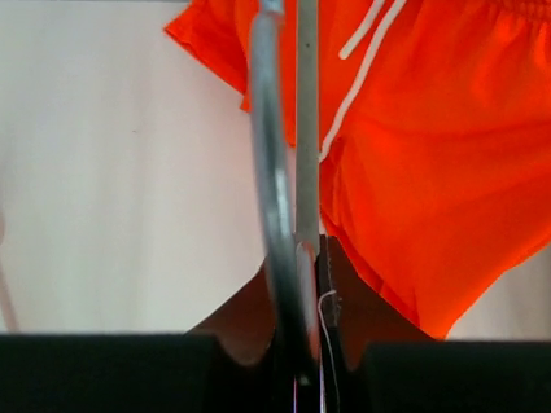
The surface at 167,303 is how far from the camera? About 53.2 centimetres
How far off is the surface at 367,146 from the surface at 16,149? About 37.9 centimetres
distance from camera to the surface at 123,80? About 60.5 centimetres
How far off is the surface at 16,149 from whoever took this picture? About 56.2 centimetres
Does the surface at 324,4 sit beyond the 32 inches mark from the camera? No
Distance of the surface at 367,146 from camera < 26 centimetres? No
